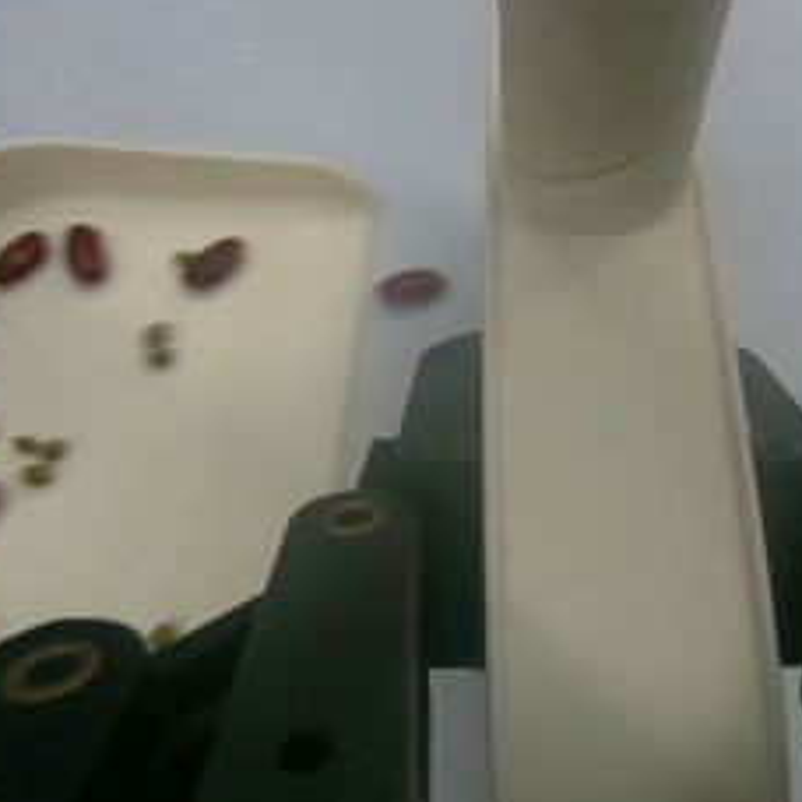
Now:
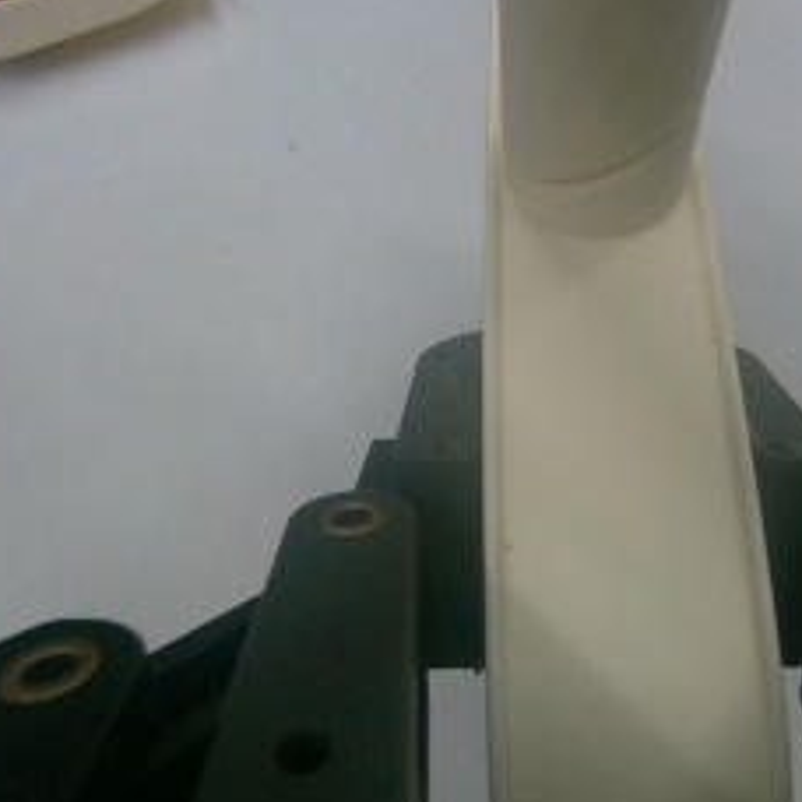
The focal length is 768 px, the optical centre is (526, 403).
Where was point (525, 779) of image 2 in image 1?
moved
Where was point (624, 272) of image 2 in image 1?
moved
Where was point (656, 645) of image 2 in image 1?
moved
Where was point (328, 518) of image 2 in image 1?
on the gripper
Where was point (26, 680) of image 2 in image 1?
on the gripper
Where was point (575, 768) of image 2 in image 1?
moved
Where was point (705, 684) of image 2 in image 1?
moved
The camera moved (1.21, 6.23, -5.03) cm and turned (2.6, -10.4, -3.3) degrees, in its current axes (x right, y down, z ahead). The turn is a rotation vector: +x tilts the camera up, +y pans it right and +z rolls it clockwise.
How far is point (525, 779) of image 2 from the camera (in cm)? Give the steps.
Same point in image 1: it moved, so can't triangulate
Estimated depth ≈ 6.5 cm
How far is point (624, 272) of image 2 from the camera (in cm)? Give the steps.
Same point in image 1: it moved, so can't triangulate
Estimated depth ≈ 8.7 cm
